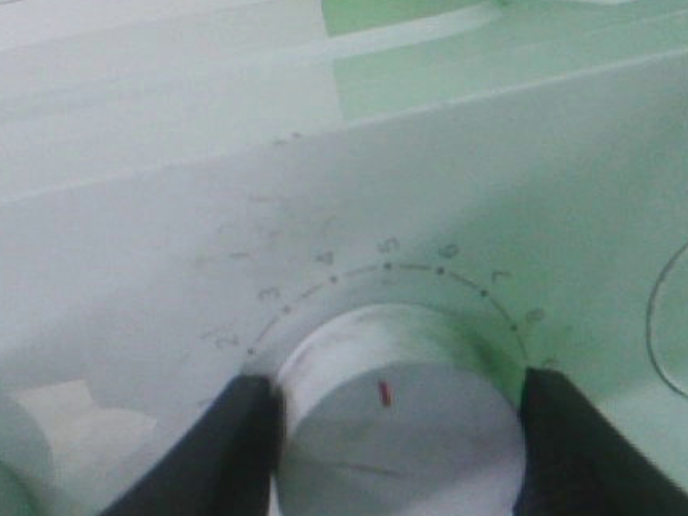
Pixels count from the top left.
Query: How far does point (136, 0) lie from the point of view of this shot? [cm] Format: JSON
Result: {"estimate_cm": 72.4}
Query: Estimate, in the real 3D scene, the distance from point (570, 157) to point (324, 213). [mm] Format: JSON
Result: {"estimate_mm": 36}
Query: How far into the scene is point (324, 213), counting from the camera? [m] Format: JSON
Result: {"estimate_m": 0.112}
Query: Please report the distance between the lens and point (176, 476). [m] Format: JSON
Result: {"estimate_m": 0.087}
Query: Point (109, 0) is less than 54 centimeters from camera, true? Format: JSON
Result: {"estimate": false}
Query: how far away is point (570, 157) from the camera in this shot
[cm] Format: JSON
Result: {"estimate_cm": 11.3}
